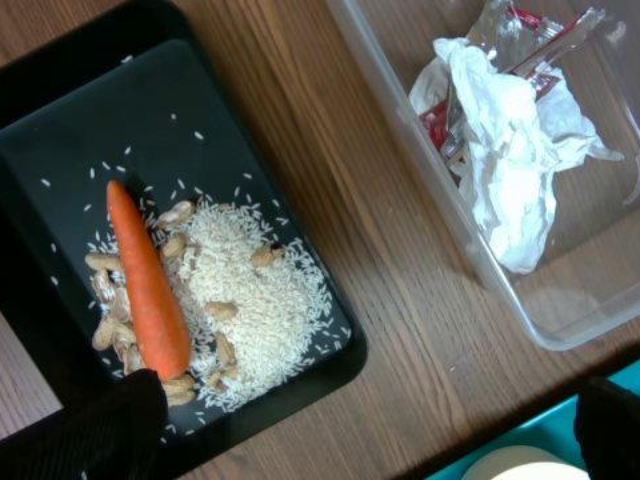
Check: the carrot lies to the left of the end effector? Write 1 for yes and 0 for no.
1
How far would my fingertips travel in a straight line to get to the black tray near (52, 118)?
My estimate: 313 mm.
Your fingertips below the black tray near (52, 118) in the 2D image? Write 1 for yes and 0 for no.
1.
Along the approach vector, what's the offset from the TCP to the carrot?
159 mm ahead.
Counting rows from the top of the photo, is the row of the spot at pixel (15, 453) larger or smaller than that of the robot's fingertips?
The row number is larger for the spot at pixel (15, 453).
